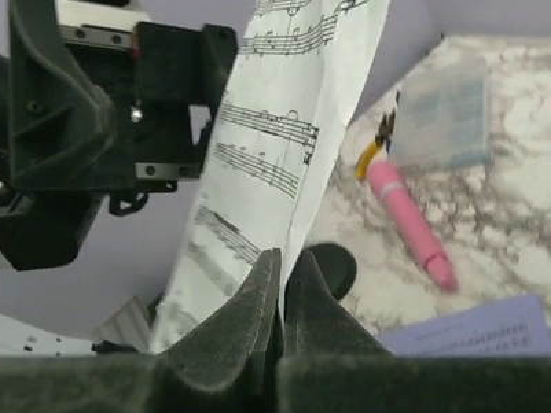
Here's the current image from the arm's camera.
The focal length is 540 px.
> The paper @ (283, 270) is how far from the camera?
0.123m
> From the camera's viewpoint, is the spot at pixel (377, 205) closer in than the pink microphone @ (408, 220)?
no
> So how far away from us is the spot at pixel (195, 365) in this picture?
0.074m
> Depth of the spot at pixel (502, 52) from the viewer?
0.847m
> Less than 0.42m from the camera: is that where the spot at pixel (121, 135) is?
yes
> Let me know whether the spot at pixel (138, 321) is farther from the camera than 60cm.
yes
